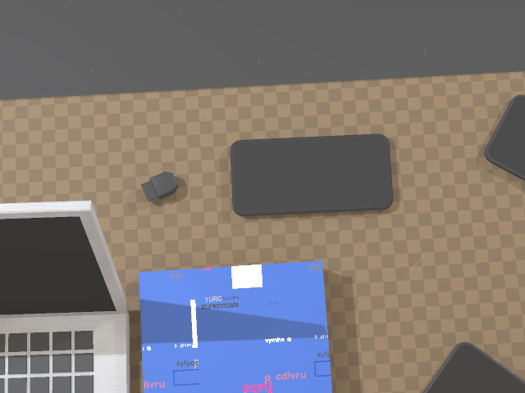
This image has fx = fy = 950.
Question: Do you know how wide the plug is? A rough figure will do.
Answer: about 0.02 m

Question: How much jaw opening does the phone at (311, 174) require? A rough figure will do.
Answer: about 0.07 m

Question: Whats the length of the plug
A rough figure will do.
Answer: about 0.03 m

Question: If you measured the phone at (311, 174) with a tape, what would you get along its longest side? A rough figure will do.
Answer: about 0.14 m

